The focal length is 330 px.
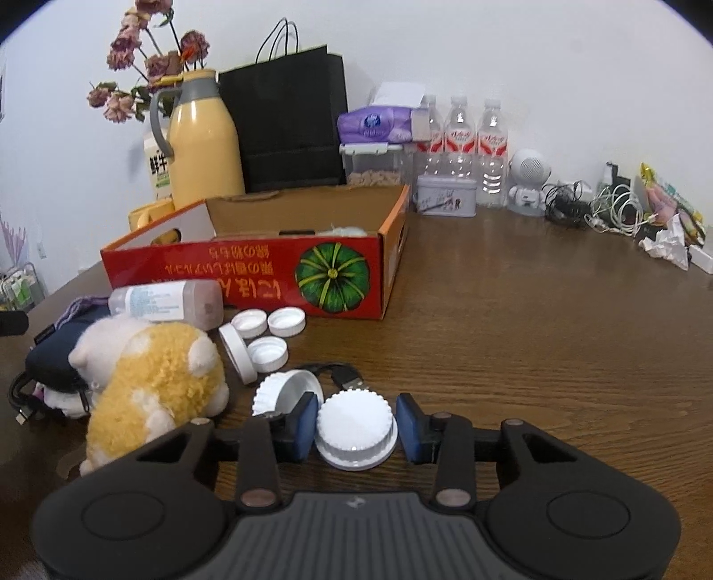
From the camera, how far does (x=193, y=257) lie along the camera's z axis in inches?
10.49

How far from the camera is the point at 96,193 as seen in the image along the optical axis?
831 mm

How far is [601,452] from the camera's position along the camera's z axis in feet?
0.46

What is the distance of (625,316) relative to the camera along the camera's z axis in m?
0.25

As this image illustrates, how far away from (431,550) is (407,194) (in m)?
0.38

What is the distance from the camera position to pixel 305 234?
472mm

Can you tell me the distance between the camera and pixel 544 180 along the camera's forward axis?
1.728 ft

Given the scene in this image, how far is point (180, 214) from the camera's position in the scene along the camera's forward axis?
42.6 cm

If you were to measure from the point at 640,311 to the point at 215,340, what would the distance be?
1.345 feet

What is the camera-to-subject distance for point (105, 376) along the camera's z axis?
0.16m

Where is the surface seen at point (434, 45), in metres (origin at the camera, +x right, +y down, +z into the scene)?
(0.154, -0.552, 0.479)

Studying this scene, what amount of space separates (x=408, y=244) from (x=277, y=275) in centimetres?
21.4

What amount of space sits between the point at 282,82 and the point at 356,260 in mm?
498

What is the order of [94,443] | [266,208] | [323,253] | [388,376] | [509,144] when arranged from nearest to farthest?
[94,443] → [388,376] → [323,253] → [266,208] → [509,144]

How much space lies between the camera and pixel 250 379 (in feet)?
0.65

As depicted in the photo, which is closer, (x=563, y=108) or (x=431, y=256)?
(x=431, y=256)

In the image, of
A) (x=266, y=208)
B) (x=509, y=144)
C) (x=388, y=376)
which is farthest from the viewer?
(x=509, y=144)

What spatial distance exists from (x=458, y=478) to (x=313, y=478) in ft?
0.35

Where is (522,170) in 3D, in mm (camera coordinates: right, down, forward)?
(314, -288, 527)

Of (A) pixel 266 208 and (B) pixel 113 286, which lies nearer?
(B) pixel 113 286

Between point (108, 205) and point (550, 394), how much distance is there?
1.26 m

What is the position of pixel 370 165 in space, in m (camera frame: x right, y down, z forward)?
(0.023, -0.271, 0.529)

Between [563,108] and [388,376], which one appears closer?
[388,376]
